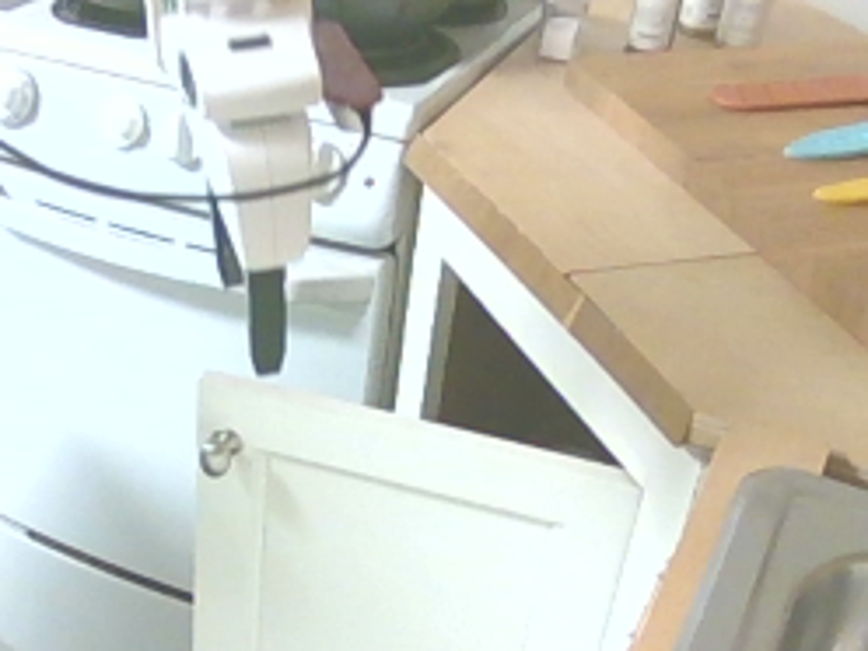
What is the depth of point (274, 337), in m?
0.81
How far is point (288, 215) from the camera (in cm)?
70.7
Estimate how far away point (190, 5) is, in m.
0.69
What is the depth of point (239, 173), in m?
0.69
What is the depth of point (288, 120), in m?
0.69
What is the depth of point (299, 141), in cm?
69.0
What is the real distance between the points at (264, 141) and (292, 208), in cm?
3.7
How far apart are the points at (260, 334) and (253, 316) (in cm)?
1.5
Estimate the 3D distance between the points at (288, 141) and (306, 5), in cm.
7.6
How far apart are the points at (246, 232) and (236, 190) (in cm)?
2.4
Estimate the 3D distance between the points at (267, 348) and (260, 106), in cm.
17.6
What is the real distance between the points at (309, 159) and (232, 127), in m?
0.04
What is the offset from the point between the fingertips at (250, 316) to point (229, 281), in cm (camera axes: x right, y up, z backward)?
-1.3, 2.6, -2.7
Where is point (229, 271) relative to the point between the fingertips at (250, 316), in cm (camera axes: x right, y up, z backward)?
-1.3, 3.2, -2.2
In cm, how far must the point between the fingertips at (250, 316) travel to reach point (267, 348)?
5.0
